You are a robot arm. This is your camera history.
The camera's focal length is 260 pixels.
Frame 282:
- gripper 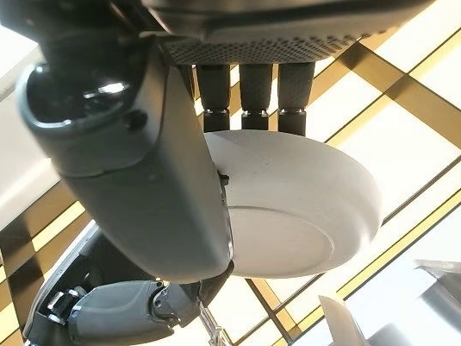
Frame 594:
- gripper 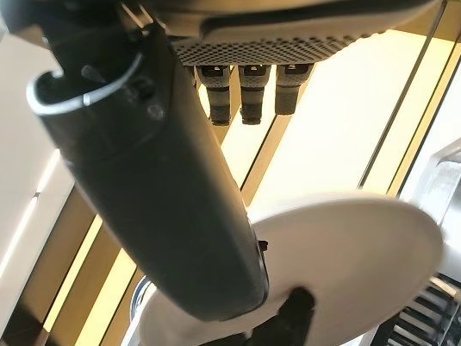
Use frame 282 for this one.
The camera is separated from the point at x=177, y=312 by 176 millimeters.
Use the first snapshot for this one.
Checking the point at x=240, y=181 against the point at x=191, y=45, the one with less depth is the point at x=191, y=45.
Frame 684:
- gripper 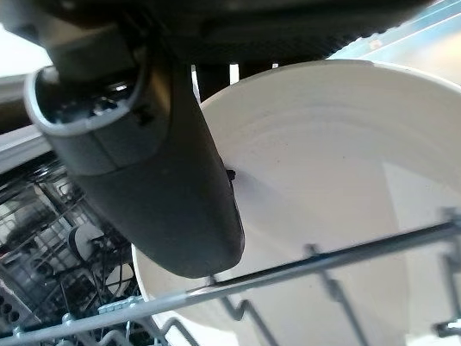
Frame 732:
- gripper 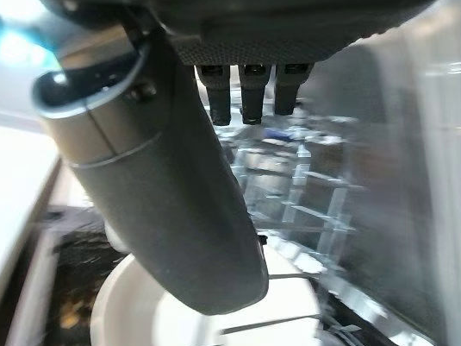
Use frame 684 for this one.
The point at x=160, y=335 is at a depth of 128 millimeters.
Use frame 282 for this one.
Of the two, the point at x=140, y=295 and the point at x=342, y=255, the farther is the point at x=140, y=295.
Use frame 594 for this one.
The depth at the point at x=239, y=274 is 77 millimeters.
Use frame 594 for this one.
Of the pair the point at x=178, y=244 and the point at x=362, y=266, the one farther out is the point at x=362, y=266.
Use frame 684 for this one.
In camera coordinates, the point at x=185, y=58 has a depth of 60 millimeters.
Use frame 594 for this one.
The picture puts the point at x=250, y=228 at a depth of 81 millimeters.
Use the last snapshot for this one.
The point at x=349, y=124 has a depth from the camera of 286 millimeters.
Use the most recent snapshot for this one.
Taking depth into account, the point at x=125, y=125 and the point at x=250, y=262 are 59 millimeters apart.
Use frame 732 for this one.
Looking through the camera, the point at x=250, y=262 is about 86 millimeters away.
